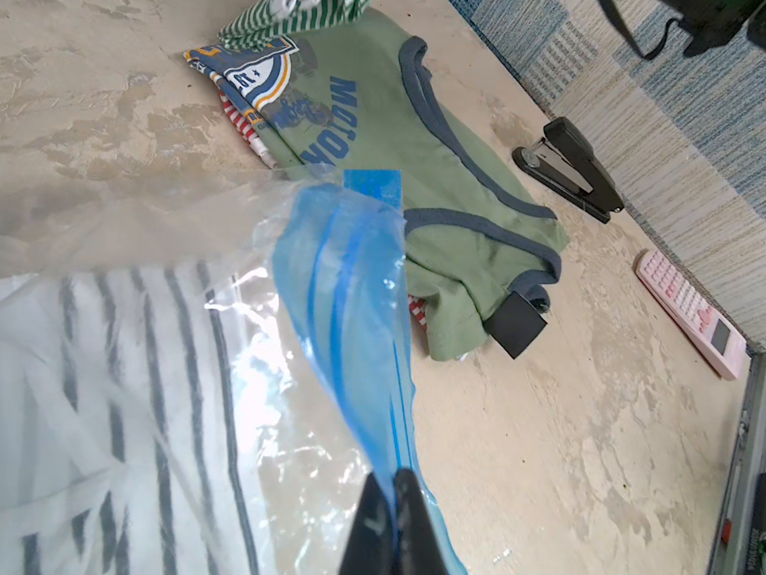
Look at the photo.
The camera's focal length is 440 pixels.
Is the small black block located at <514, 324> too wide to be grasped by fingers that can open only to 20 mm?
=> Yes
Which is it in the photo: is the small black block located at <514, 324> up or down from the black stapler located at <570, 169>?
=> Down
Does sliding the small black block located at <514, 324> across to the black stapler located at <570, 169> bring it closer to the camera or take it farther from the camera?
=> Farther
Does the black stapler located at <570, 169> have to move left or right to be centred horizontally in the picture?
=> Left
